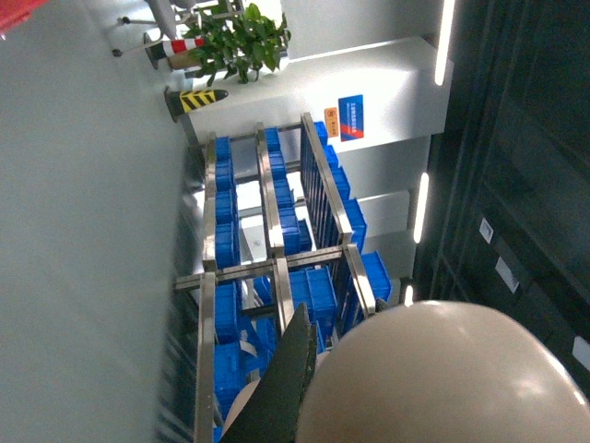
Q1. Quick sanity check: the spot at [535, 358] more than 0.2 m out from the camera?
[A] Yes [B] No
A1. B

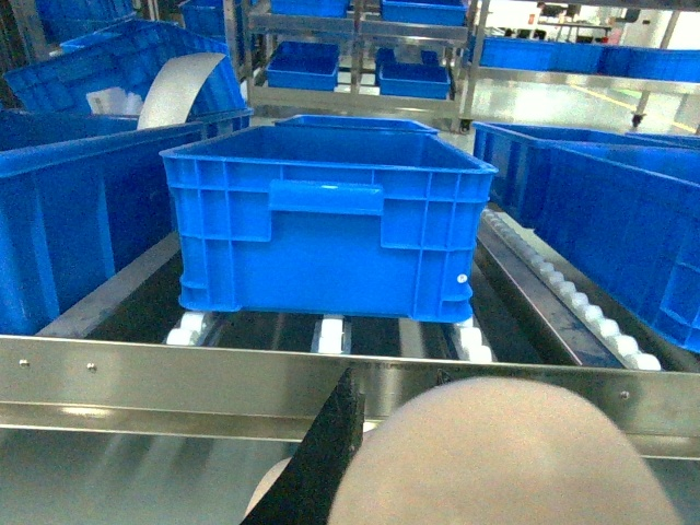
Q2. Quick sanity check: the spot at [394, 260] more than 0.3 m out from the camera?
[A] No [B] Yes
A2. B

